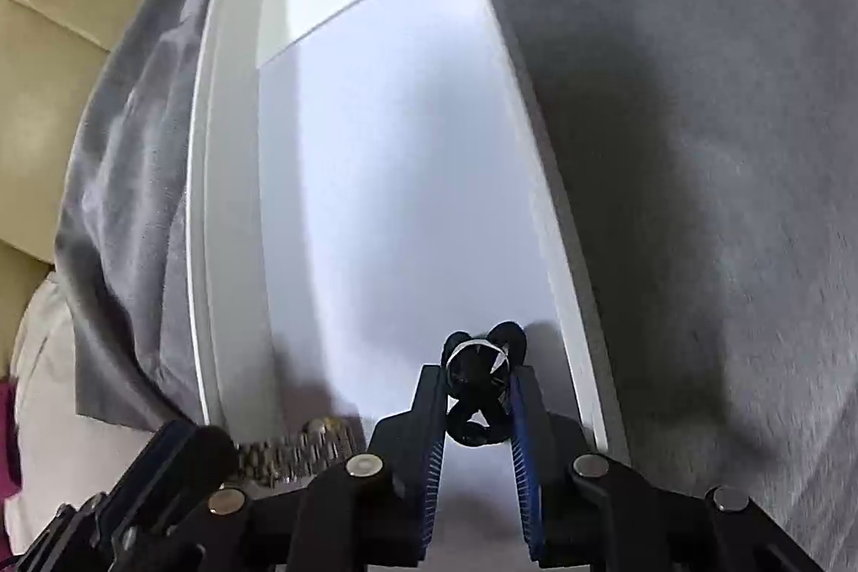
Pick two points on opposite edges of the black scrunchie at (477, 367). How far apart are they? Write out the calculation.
Physical size: about 2.9 cm
Edges: (482, 339), (491, 443)
Size in the image = sqrt((491 - 482)^2 + (443 - 339)^2) = 104 px
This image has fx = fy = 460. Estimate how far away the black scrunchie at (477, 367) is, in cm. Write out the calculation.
Distance = focal length * physical size / size in the image = 460 * 2.9 / 104 = 12.8 cm
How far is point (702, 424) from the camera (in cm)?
10.5
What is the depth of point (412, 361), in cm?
14.5
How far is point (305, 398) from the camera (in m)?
0.163
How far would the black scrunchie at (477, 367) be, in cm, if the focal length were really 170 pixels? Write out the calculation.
Distance = focal length * physical size / size in the image = 170 * 2.9 / 104 = 4.7 cm
